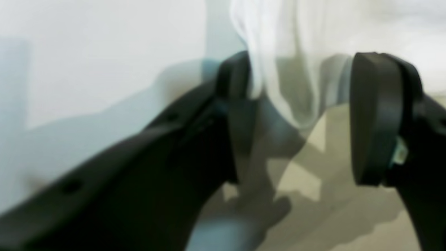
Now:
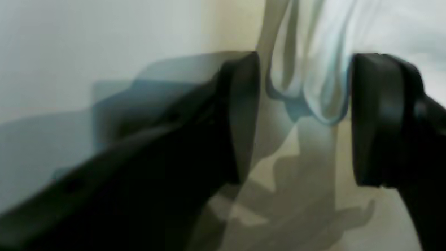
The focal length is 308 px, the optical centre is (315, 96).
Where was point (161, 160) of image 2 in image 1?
on the gripper
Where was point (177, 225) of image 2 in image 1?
on the gripper
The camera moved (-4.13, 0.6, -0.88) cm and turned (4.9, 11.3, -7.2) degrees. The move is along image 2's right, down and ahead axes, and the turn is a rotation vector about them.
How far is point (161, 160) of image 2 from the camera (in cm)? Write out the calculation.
Same point in image 1: it moves with the camera, so can't triangulate
Depth ≈ 6.9 cm
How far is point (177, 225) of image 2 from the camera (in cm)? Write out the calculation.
Same point in image 1: it moves with the camera, so can't triangulate
Depth ≈ 7.8 cm
